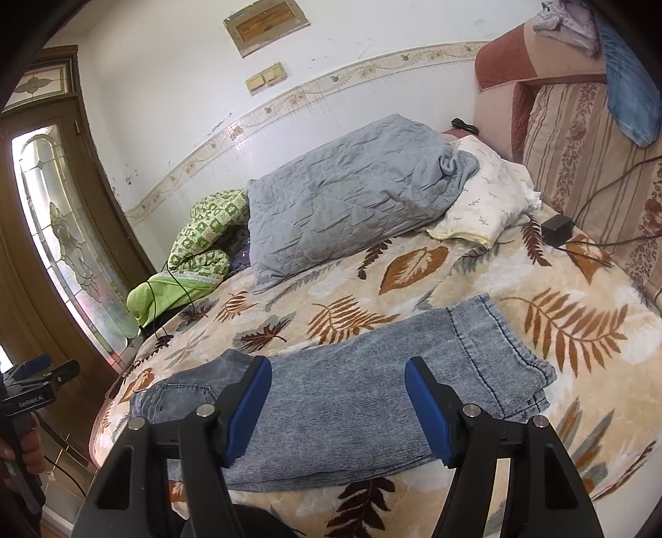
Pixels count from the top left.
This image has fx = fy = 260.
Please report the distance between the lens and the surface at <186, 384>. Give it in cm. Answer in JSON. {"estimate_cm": 35.9}
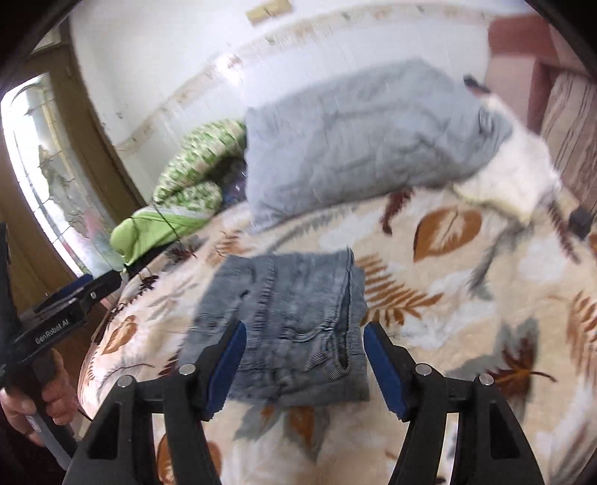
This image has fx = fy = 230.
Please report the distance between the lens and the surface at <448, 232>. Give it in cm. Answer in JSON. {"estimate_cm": 32.1}
